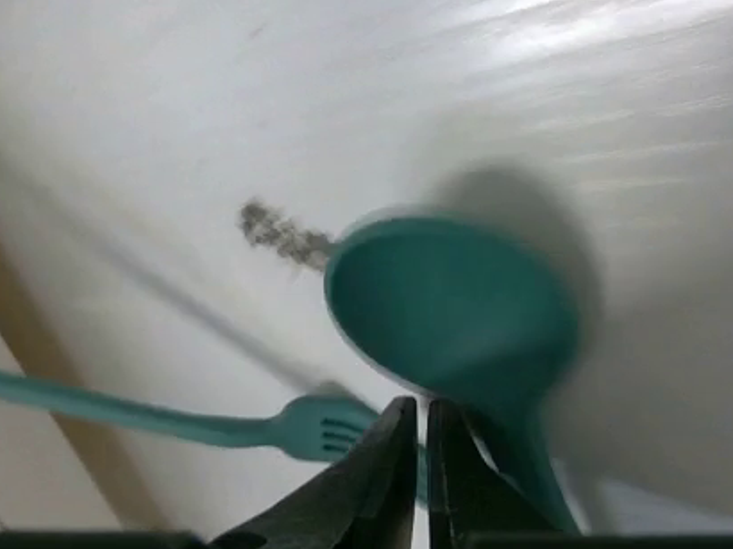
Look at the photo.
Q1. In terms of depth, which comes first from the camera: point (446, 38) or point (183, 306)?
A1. point (446, 38)

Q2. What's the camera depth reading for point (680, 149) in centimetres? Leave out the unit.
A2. 8.8

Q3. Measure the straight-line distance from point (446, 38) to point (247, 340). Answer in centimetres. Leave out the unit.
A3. 10.5

